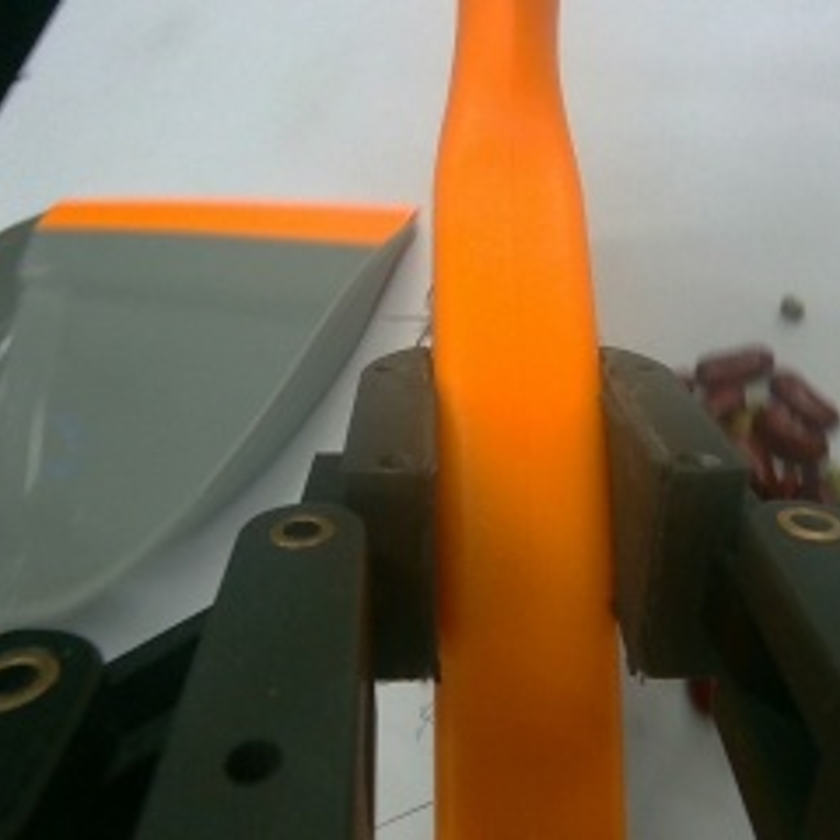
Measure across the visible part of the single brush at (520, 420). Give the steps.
Physical size ≈ 1.9 cm
Opposite edges: (439, 423), (603, 417)
Size in pixels = √((603 − 439)² + (423 − 417)²) = 164 px
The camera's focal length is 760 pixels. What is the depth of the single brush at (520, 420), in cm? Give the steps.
Depth = focal length × physical size ÷ size in pixels = 760 × 1.9 ÷ 164 = 8.8 cm
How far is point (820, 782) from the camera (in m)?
0.056
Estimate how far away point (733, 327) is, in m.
0.175
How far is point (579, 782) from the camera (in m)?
0.074
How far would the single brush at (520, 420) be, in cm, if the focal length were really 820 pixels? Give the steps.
Depth = focal length × physical size ÷ size in pixels = 820 × 1.9 ÷ 164 = 9.5 cm
